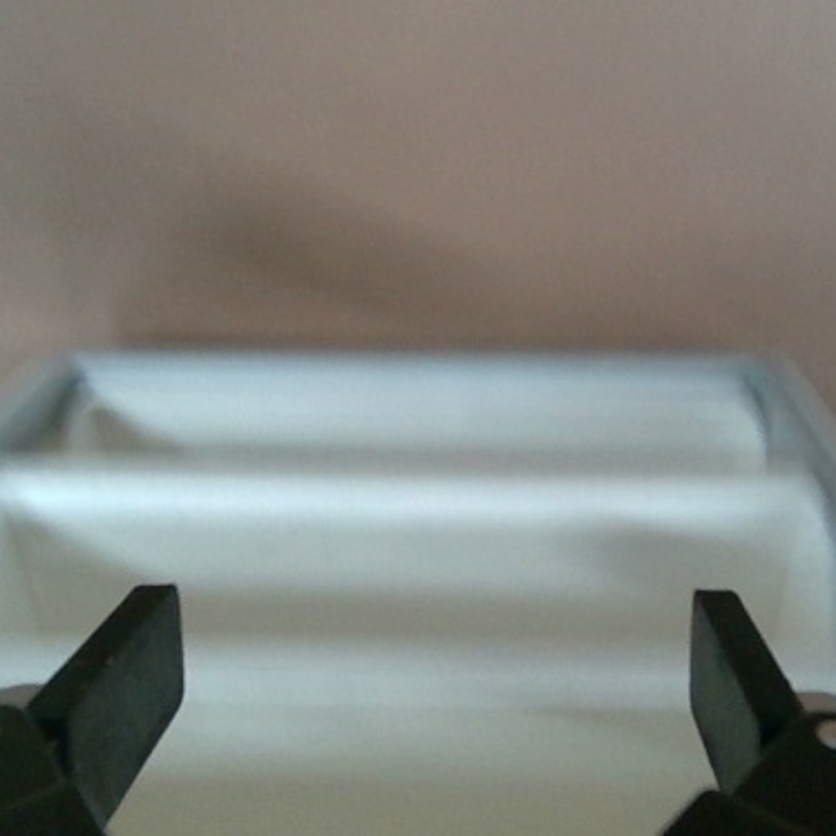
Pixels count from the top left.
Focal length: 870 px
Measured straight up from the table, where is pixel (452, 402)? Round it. It's 2 centimetres up.
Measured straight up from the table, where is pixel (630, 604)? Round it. It's 9 centimetres up.
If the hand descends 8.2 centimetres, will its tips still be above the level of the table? yes
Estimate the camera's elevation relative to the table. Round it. The camera is at 30 centimetres.
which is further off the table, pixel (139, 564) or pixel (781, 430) It's pixel (139, 564).
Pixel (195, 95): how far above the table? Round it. It's 0 centimetres up.
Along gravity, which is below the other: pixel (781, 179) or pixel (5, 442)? It's pixel (781, 179).
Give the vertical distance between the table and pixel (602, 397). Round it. It's 2 centimetres up.
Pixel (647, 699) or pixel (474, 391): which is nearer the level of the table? It's pixel (474, 391).
